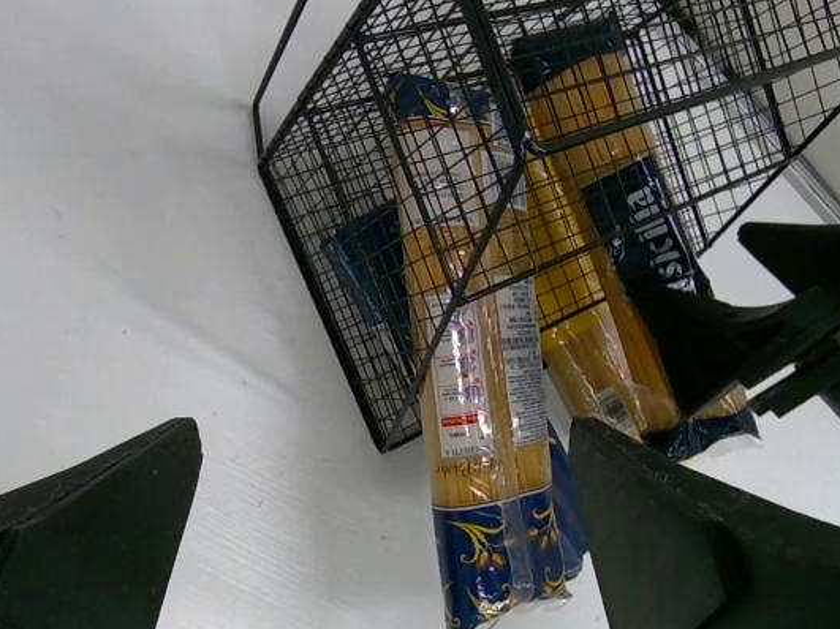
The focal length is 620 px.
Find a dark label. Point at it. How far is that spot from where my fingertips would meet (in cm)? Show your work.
Where the fingertips would meet: at (380, 430), depth ≈ 14.9 cm
Dark label: at (627, 203), depth ≈ 34.2 cm
Ahead = object depth − fingertip depth = 34.2 − 14.9 = 19.3 cm
Right of the fingertips ≈ 12.9 cm
Down from the fingertips ≈ -10.5 cm
Distance = √(ahead² + right² + down²) = √(19.3² + 12.9² + (-10.5)²) = 25.5 cm
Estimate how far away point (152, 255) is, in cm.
35.0
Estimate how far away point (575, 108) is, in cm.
33.0
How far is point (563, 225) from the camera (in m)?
0.36
